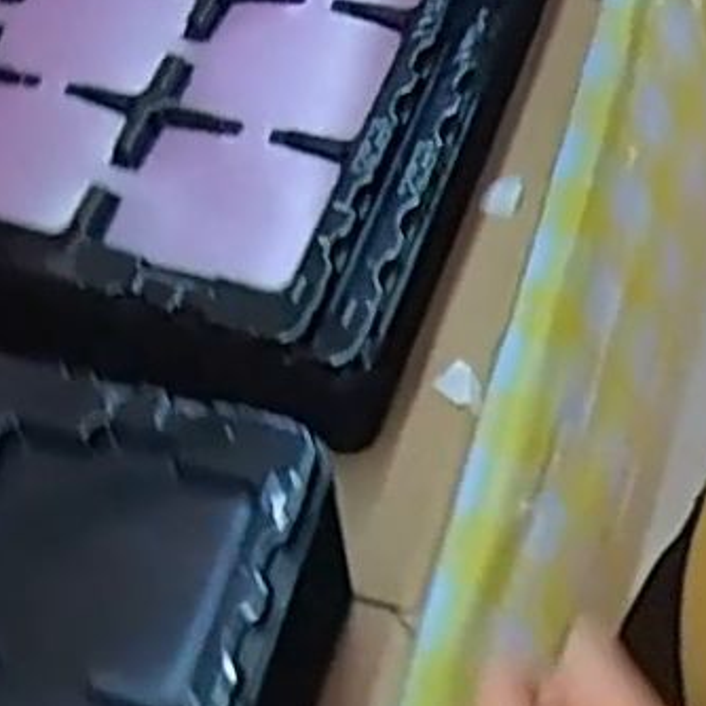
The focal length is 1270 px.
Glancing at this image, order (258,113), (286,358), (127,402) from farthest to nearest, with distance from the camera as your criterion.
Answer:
(258,113)
(286,358)
(127,402)

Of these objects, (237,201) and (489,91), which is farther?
(489,91)

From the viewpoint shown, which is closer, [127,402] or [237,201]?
[127,402]

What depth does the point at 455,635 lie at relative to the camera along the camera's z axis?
52.1 centimetres

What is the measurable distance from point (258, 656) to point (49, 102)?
307 millimetres

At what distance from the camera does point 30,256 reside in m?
0.54

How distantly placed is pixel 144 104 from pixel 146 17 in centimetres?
6.1

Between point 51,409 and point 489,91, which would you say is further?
point 489,91

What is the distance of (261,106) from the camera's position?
22.87 inches

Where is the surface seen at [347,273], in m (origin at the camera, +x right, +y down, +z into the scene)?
(-0.003, -0.033, 0.531)

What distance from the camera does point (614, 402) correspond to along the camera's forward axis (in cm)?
64.9

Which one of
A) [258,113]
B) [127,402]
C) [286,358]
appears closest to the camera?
[127,402]

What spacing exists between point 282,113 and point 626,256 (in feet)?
0.66

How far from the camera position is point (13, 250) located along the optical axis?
543 millimetres

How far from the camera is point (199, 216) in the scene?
1.824 feet

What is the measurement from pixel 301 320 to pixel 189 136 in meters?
0.12

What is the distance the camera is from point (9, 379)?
0.46 m

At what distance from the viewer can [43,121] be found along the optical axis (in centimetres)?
59.1

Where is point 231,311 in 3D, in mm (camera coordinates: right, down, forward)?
(-50, -17, 518)

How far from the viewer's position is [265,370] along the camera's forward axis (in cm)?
51.6

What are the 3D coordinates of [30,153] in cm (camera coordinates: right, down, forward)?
(-15.0, -9.3, 58.4)

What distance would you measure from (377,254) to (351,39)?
121 millimetres

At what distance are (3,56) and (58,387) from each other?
22.8 cm
